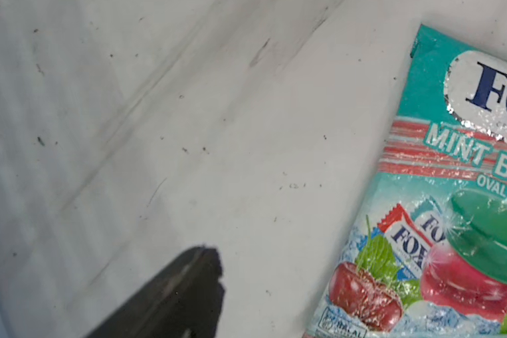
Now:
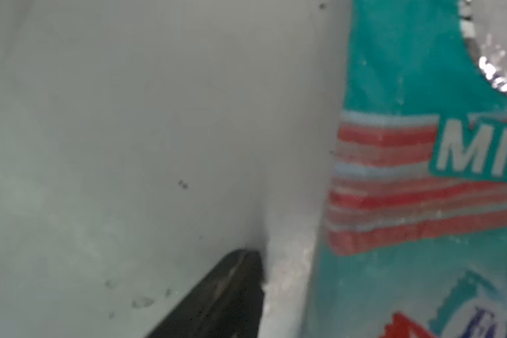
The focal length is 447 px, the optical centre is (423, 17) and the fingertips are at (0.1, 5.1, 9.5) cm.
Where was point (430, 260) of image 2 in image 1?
[416, 185]
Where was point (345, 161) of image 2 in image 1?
[392, 134]
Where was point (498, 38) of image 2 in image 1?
[456, 97]
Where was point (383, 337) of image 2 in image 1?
[390, 211]
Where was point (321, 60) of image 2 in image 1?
[391, 97]
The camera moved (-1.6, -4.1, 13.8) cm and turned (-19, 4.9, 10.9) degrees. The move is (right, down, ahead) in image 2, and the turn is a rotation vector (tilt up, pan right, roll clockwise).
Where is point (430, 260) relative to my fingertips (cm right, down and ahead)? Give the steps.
Match in image 1: (416, 185)
Lens distortion: small
Corrected for the turn = (416, 185) rotated by (19, -4.9, -10.9) degrees = (396, 32)
Parallax in y = 32 - 260 = -228 px
Pixels from centre = 32 - 17 = 15 px
Depth = (focal length * move down - pixels from centre * move ahead) / parallax = (447 * (-4.1) - 15 * 13.8) / (-228) = (-1832.7 - 207) / (-228) = -2039.7 / (-228) = 8.9 cm
Right of the camera: about 0.1 cm
Down from the camera: about 4.5 cm
From the fingertips = (right, down, depth) - fingertips = (0.1, 4.5, 8.9) - (0.1, 5.1, 9.5) = (0.0, -0.6, -0.6) cm
If I closed now, would that point be between the fingertips? yes
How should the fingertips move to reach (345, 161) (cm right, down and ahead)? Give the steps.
Match in image 1: (392, 134)
Lens distortion: small
Corrected for the turn = (392, 134) rotated by (19, -4.9, -10.9) degrees = (363, -8)
Parallax in y = -8 - 161 = -169 px
Pixels from centre = -8 - 17 = -25 px
Depth = (focal length * move down - pixels from centre * move ahead) / parallax = (447 * (-4.1) - (-25) * 13.8) / (-169) = (-1832.7 - (-345)) / (-169) = -1487.7 / (-169) = 8.8 cm
Right of the camera: about -1.5 cm
Down from the camera: about 2.6 cm
From the fingertips = (right, down, depth) - fingertips = (-1.5, 2.6, 8.8) - (0.1, 5.1, 9.5) = (-1.6, -2.5, -0.7) cm
If I closed now, would that point be between the fingertips? no
